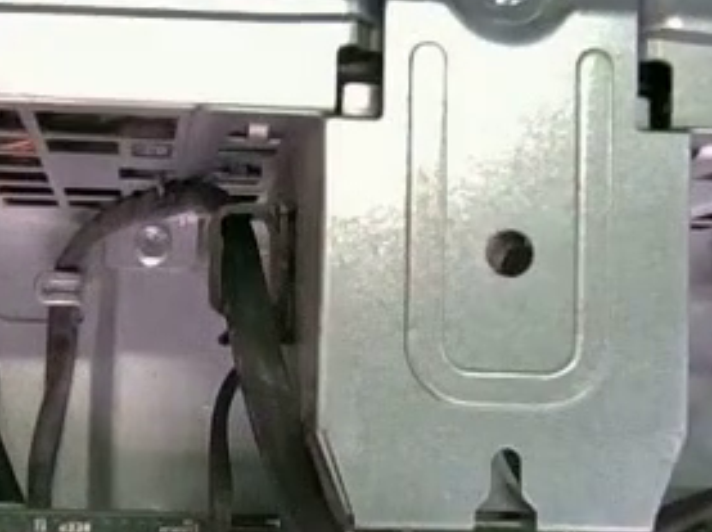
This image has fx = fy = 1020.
Camera-to-pixel column 646, row 481 range?
About 13.8 centimeters.

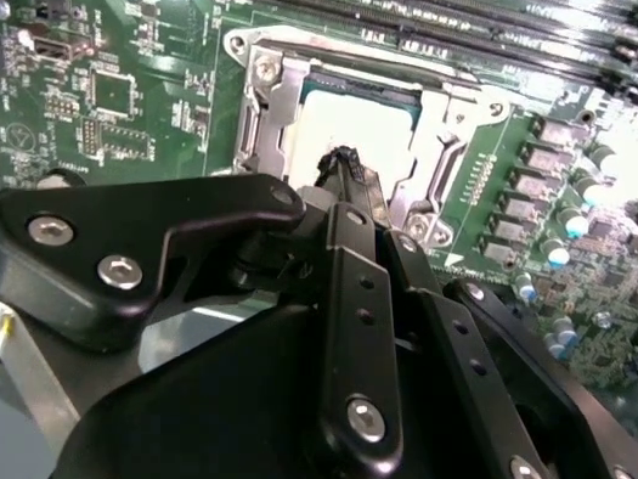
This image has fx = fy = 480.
Camera-to-pixel column 370, row 32 range?
About 15.9 centimeters.

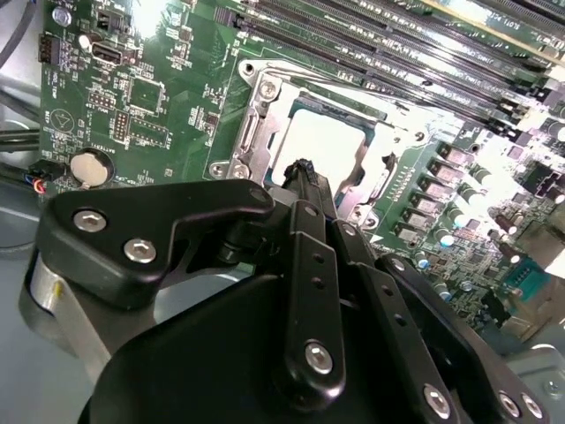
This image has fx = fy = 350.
Camera-to-pixel column 27, row 85 range?
About 19.1 centimeters.

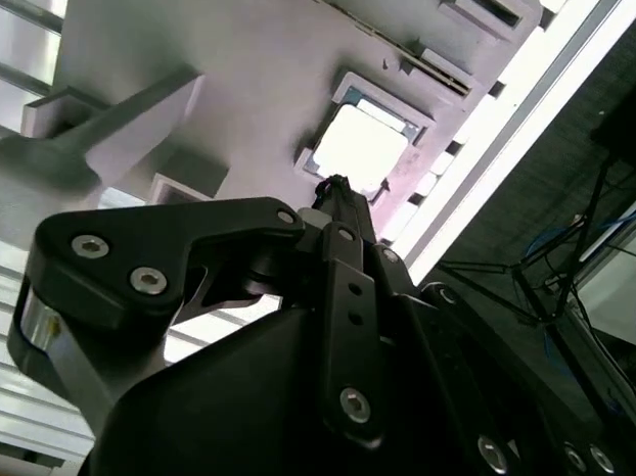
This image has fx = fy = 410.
Camera-to-pixel column 325, row 194 range?
About 16.5 centimeters.

